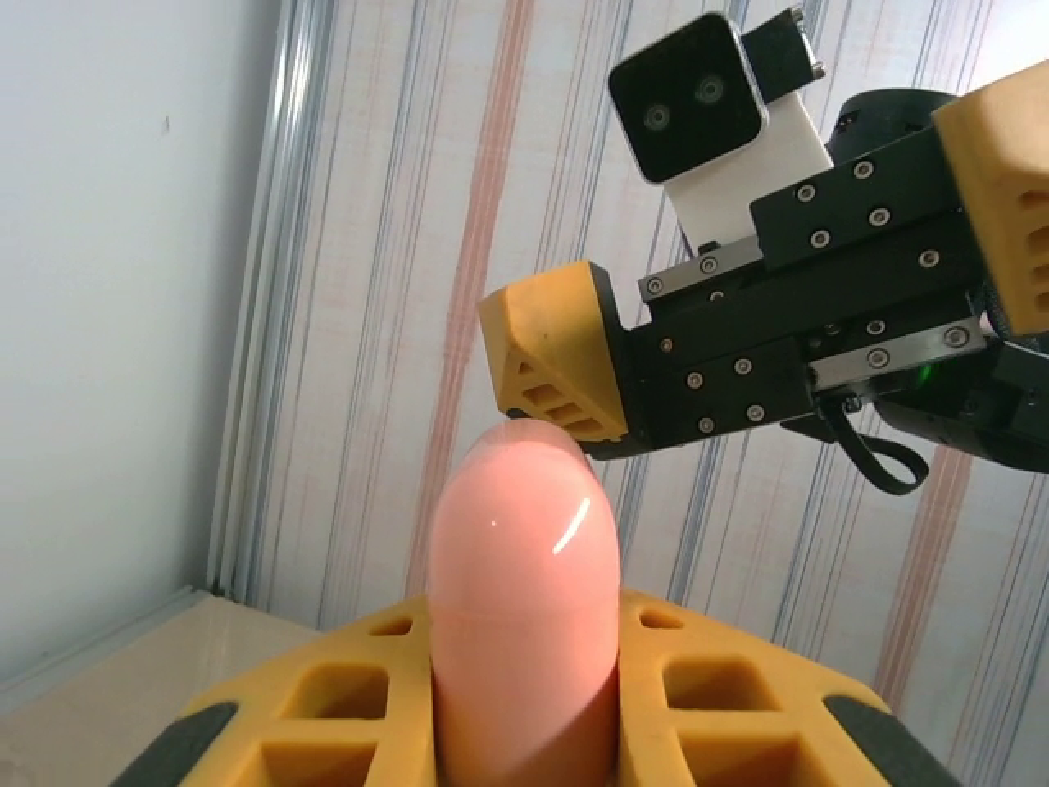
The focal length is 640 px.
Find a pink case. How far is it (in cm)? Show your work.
Pixel: (522, 545)
Endpoints: (430, 603), (617, 603)
Apparent size = 617 - 430 = 187 px
Physical size: about 1.9 cm
Distance = focal length * physical size / apparent size = 640 * 1.9 / 187 = 6.5 cm
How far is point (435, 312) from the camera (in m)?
0.743
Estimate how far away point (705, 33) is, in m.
0.194
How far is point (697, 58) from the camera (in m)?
0.197
